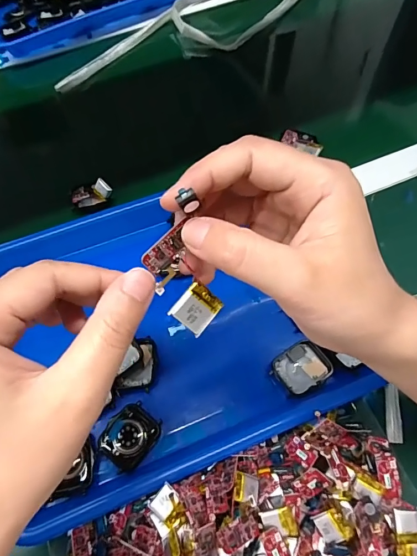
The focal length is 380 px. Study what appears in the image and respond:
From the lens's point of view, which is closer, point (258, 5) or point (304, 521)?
point (304, 521)

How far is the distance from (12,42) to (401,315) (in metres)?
0.661

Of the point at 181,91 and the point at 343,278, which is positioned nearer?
the point at 343,278

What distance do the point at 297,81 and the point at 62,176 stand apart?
1.224 metres

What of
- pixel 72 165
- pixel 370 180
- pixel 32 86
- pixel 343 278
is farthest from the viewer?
pixel 72 165

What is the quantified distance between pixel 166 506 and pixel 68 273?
183 mm

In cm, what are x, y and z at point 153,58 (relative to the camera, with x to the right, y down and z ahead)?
(-12.9, -50.4, 88.5)

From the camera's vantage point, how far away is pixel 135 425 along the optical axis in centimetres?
28.4

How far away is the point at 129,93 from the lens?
1197 millimetres

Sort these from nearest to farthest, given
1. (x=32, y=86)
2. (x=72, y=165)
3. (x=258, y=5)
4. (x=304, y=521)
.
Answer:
1. (x=304, y=521)
2. (x=258, y=5)
3. (x=32, y=86)
4. (x=72, y=165)

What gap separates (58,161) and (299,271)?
3.874 feet

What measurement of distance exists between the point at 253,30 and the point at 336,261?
22.31 inches

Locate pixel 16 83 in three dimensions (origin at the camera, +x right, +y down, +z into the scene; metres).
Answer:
(-0.485, -0.487, 0.944)

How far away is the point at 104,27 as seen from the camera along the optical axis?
0.601 m

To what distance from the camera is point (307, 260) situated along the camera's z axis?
156 mm

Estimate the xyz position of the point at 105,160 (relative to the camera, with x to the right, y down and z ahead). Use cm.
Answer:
(-33.9, -38.5, 123.8)

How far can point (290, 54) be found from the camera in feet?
5.699

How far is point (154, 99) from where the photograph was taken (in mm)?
1242

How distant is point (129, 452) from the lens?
27.5 cm

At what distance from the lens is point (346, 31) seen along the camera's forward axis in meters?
1.573

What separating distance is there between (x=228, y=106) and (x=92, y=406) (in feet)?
6.686

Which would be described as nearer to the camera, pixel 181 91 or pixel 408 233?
pixel 408 233

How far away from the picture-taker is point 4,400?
121 millimetres
